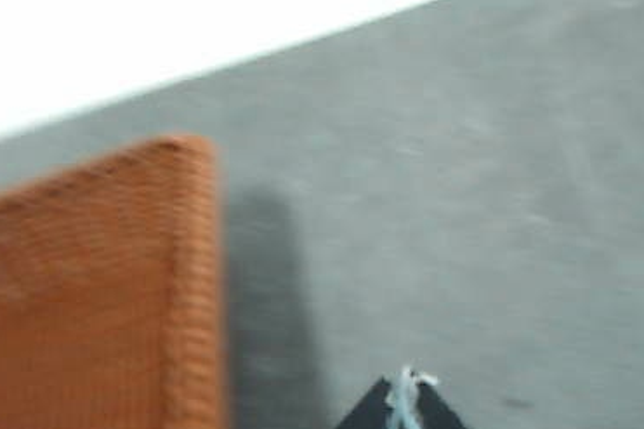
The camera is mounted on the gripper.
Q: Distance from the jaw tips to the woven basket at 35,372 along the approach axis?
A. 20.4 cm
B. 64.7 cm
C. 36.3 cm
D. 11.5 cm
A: A. 20.4 cm
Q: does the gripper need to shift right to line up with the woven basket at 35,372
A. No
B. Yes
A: A. No
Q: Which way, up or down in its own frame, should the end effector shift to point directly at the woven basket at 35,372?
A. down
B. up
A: A. down
